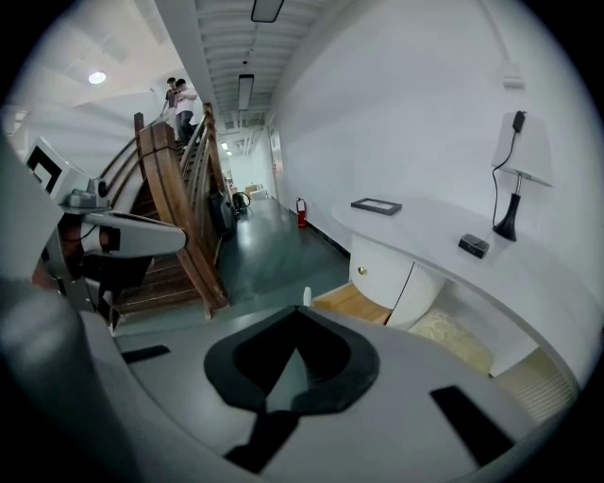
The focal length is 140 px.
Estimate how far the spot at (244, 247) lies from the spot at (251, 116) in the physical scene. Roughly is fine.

3.7 metres

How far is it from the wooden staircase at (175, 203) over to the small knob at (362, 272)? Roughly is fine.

1.0 metres

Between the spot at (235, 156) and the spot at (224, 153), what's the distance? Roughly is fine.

0.4 metres

